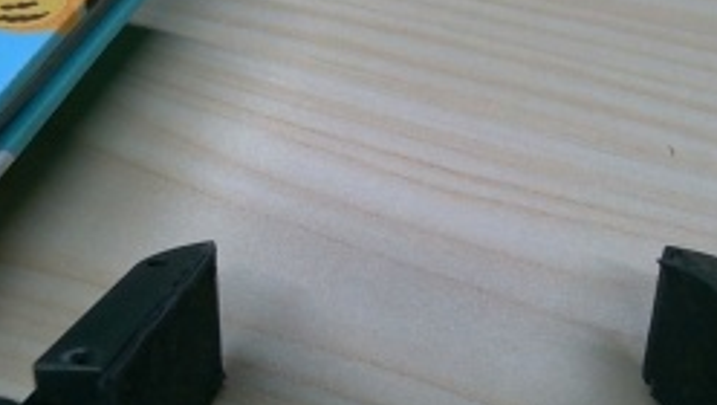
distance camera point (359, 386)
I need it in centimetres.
10.1 centimetres.

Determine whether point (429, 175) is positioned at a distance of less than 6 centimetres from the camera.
No.

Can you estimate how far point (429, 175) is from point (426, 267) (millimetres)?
20 millimetres.

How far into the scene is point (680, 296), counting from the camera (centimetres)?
8.0 centimetres.

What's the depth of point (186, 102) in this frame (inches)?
5.3 inches.

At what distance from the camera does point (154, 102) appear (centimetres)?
13.6 centimetres.

